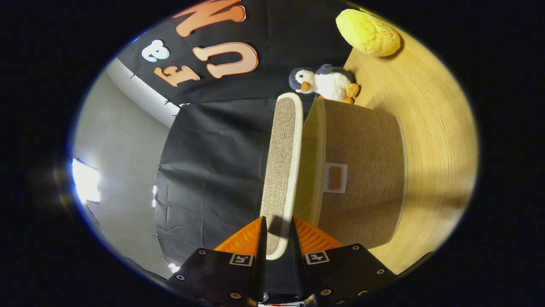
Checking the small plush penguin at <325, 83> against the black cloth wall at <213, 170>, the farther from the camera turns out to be the black cloth wall.
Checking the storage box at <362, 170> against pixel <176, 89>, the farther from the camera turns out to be pixel <176, 89>.
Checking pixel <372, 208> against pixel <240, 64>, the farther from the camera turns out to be pixel <240, 64>.
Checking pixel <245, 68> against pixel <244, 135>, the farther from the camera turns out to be pixel <244, 135>.
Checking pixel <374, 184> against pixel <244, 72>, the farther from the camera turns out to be pixel <244, 72>.
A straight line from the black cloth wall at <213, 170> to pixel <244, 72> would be 75.9 cm long.
